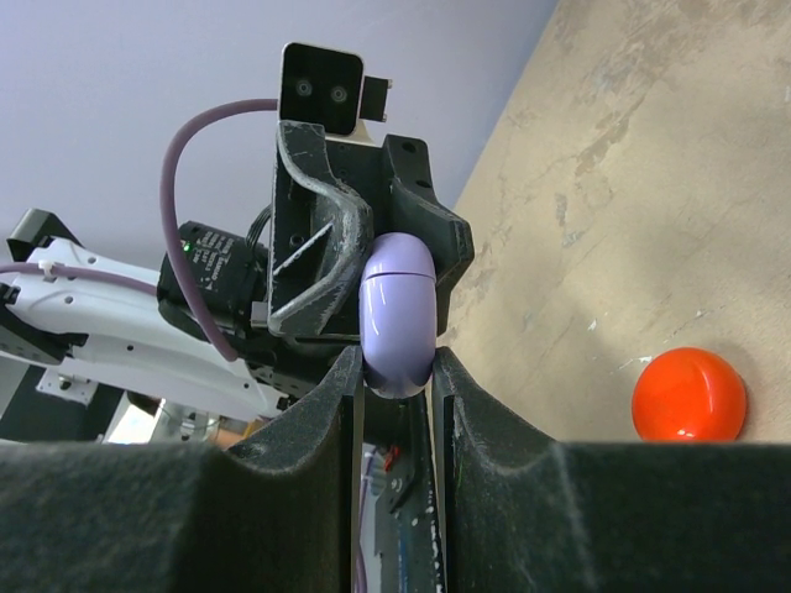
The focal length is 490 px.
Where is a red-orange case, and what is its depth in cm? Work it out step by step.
Pixel: (691, 394)
Opposite edges: (633, 394), (747, 394)
Size in the image = 747 - 633 = 114 px
Actual size ~ 4.6 cm
Depth = focal length * actual size / size in the image = 490 * 4.6 / 114 = 19.8 cm
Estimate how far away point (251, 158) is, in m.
0.687
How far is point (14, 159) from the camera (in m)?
0.683
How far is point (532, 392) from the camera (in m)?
0.348
